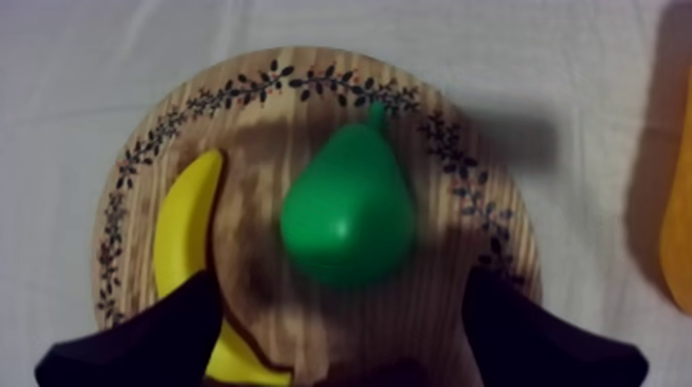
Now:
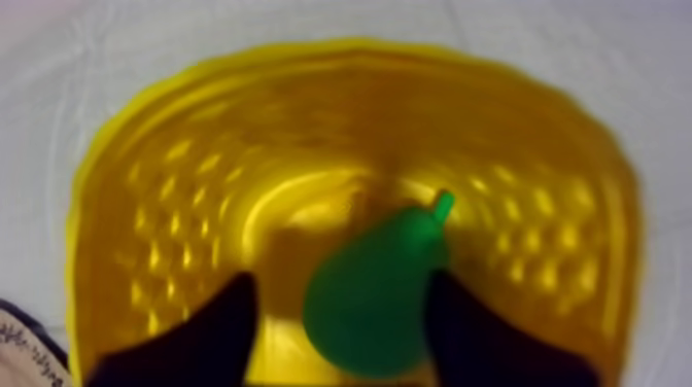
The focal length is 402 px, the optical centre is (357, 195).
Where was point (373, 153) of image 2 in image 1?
out of view
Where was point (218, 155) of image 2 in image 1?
out of view
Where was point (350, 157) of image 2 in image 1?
out of view
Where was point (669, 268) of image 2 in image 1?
out of view
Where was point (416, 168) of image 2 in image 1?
out of view
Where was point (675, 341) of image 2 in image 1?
out of view
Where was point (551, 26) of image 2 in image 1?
out of view
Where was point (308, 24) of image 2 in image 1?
out of view
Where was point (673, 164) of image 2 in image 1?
out of view
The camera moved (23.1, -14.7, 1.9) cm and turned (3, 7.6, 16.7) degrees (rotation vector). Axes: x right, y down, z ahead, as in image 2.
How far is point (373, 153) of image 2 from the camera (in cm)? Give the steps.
Same point in image 1: out of view, so can't triangulate
Depth by eye ≈ 18.6 cm
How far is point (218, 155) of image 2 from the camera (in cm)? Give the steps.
Same point in image 1: out of view, so can't triangulate
Depth by eye ≈ 16.1 cm
